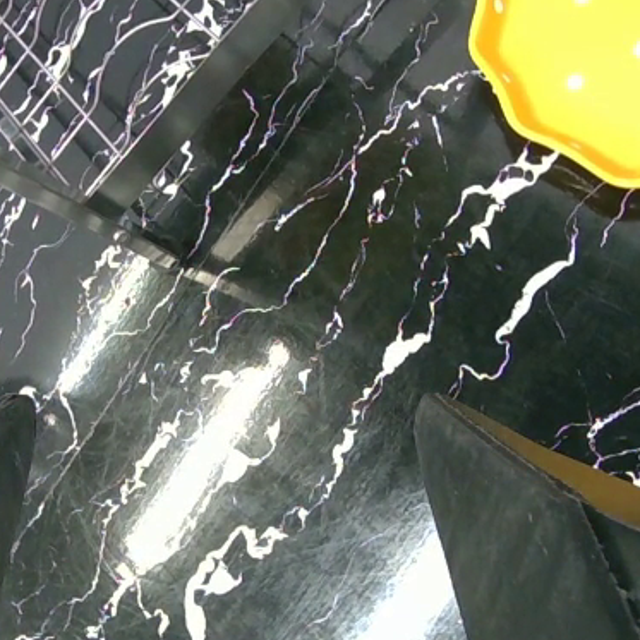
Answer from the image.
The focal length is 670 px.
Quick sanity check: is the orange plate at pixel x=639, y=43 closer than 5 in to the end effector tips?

no

